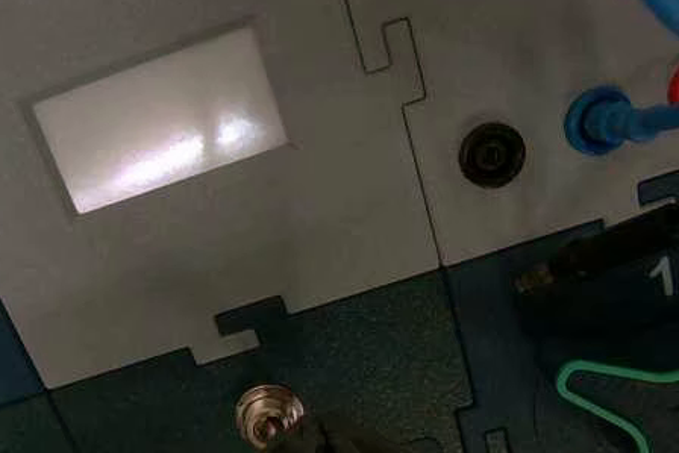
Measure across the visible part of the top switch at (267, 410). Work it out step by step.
Real size ≈ 1.6 cm
Edges: (240, 430), (293, 393)
Size in pixels = √((293 - 240)² + (430 - 393)²) = 65 px
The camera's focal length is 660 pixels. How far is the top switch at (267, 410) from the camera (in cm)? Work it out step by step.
Distance from the camera = focal length × real size / size in pixels = 660 × 1.6 / 65 = 16.2 cm
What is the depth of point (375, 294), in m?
0.152
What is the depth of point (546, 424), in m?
0.165
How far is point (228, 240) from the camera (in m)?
0.147
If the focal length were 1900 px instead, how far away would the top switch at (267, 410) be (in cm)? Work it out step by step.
Distance from the camera = focal length × real size / size in pixels = 1900 × 1.6 / 65 = 46.8 cm
